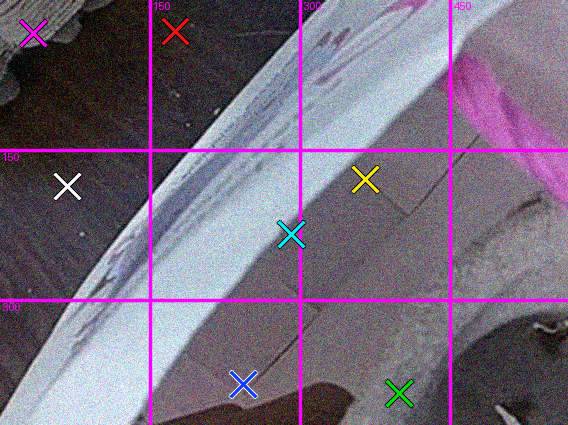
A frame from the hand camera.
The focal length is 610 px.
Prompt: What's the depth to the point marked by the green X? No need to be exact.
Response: 74 mm.

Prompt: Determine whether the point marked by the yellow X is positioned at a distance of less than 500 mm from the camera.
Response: Yep.

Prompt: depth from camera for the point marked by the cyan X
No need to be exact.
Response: 352 mm.

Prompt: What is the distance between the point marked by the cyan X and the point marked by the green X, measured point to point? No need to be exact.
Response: 279 mm.

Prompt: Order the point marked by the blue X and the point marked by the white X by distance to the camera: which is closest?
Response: The point marked by the blue X.

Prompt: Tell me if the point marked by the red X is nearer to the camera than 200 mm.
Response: Nope.

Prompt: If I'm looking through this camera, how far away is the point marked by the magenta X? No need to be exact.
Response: 395 mm.

